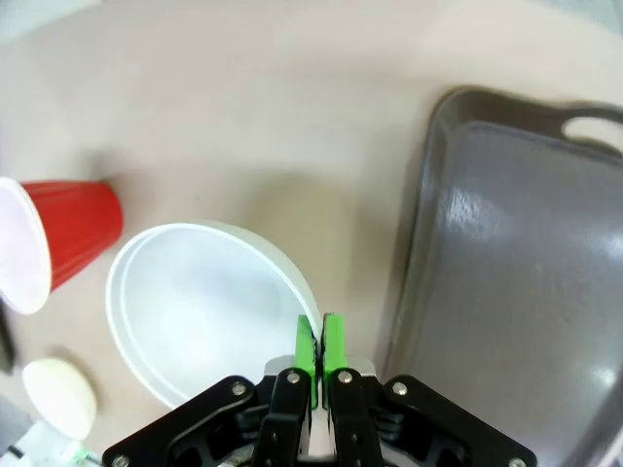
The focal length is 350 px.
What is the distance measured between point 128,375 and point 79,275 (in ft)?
0.40

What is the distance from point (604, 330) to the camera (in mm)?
231

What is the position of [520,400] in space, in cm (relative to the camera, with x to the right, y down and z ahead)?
(18.6, 14.5, 26.2)

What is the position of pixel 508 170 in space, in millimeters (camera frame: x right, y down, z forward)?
(131, -48, 214)

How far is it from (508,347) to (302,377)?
0.727 ft

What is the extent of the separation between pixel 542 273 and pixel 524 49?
16.5 cm

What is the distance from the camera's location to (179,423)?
3.20 inches

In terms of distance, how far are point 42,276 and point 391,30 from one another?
28.1cm

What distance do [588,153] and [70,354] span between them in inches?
22.11

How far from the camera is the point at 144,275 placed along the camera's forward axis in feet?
0.53

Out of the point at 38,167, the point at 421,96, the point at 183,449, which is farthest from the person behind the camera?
the point at 38,167

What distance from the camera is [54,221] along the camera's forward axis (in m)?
0.19

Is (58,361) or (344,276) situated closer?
(344,276)

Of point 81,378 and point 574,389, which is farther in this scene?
point 81,378

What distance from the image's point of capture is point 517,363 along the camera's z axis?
9.92 inches

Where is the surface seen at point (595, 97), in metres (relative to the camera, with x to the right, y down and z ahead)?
(0.205, -0.106, 0.186)

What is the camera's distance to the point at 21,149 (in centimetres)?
27.9

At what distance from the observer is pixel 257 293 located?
0.17m

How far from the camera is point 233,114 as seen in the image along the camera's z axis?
0.777 ft

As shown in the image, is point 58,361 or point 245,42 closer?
point 245,42

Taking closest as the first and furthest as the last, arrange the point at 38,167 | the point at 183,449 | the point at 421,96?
1. the point at 183,449
2. the point at 421,96
3. the point at 38,167

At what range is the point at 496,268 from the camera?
0.767ft
